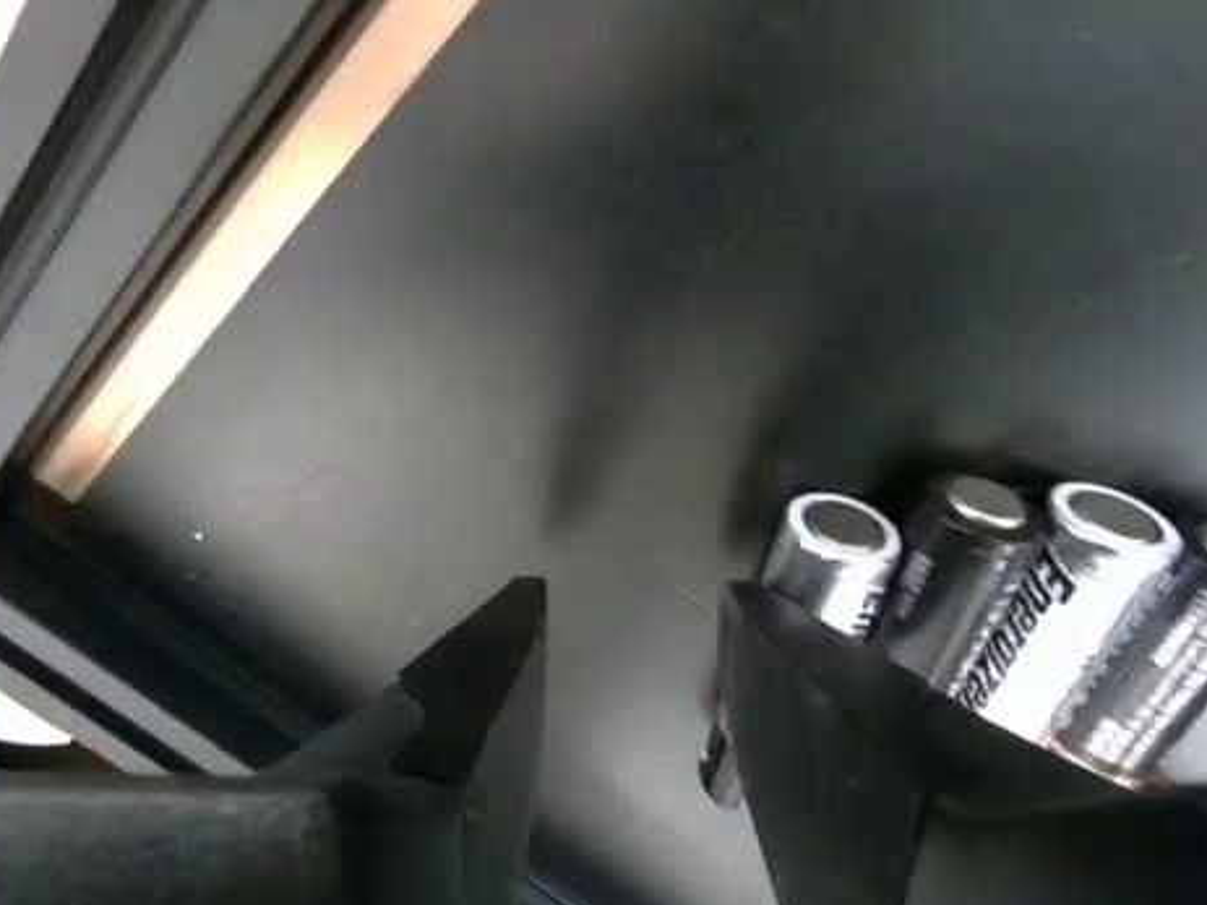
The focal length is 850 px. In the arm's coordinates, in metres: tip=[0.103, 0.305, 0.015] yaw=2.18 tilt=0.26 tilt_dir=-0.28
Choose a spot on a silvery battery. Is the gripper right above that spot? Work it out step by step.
Silvery battery: pixel (838, 546)
Where the gripper would land: (646, 572)
Error right in the picture: about 0.023 m
Error up in the picture: about 0.014 m
Picture right, in the arm's axes = (cos(yaw), sin(yaw)) = (cos(2.18), sin(2.18)) = (-0.572, 0.820)
Picture up, in the arm's axes = (-sin(yaw), cos(yaw)) = (-0.820, -0.572)
Move = error right * picture right + error up * picture up = 0.023 * (-0.572, 0.820) + 0.014 * (-0.820, -0.572) = (-0.025, 0.011) m
New position = tip + move = (0.103, 0.305) + (-0.025, 0.011) = (0.078, 0.316) m
Distance to move = sqrt((-0.025)^2 + 0.011^2) = 0.027 m
Lined up (within 0.02 m)? 0.027 >= 0.02, so no
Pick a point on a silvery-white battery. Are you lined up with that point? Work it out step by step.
Silvery-white battery: pixel (1114, 543)
Where the gripper would land: (646, 572)
Error right in the picture: about 0.053 m
Error up in the picture: about 0.017 m
Picture right, in the arm's axes = (cos(yaw), sin(yaw)) = (cos(2.18), sin(2.18)) = (-0.572, 0.820)
Picture up, in the arm's axes = (-sin(yaw), cos(yaw)) = (-0.820, -0.572)
Move = error right * picture right + error up * picture up = 0.053 * (-0.572, 0.820) + 0.017 * (-0.820, -0.572) = (-0.044, 0.034) m
New position = tip + move = (0.103, 0.305) + (-0.044, 0.034) = (0.059, 0.339) m
Distance to move = sqrt((-0.044)^2 + 0.034^2) = 0.056 m
Lined up (within 0.02 m)? 0.056 >= 0.02, so no
